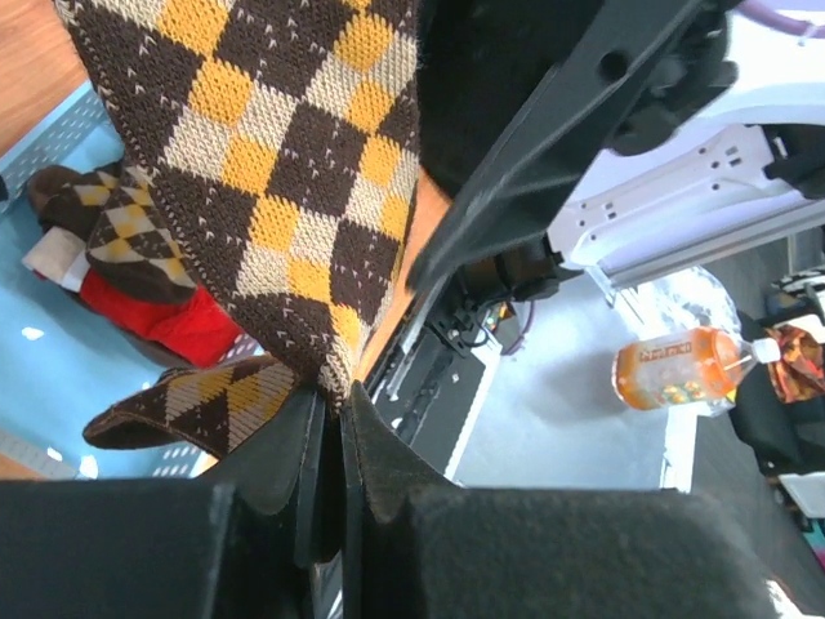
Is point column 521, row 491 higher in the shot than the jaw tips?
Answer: No.
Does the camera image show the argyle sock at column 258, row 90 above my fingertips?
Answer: Yes.
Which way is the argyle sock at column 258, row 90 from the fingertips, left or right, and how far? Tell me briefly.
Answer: 1.5 centimeters to the left, more or less.
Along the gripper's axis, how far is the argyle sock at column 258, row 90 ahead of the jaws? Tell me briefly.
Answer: 3.1 centimeters forward.
